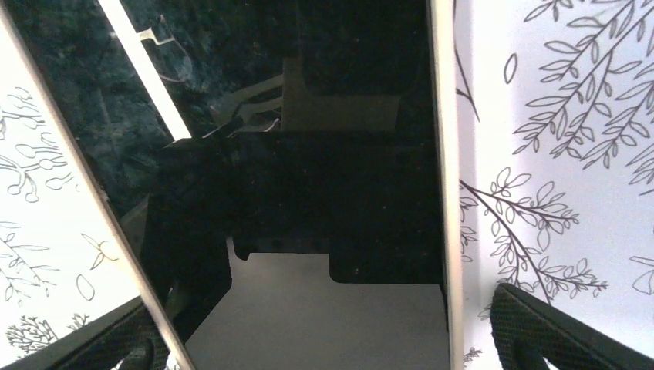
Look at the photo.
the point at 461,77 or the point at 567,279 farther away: the point at 567,279
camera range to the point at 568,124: 74 mm
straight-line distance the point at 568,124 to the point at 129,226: 106 mm
